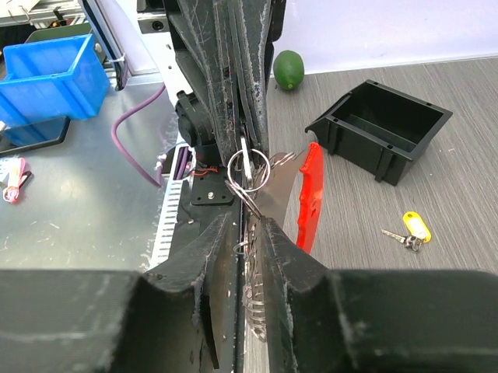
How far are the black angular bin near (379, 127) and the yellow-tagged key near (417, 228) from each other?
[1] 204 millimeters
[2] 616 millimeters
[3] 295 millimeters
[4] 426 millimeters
[1] 204 millimeters

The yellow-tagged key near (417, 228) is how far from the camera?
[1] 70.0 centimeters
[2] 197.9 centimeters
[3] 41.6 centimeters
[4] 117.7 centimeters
[3] 41.6 centimeters

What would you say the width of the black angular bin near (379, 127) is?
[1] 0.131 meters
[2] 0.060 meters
[1] 0.131 meters

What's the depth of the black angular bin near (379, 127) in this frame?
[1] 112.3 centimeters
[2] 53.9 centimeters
[2] 53.9 centimeters

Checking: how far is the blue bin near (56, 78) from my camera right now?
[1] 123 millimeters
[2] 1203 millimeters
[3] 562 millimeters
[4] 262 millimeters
[3] 562 millimeters

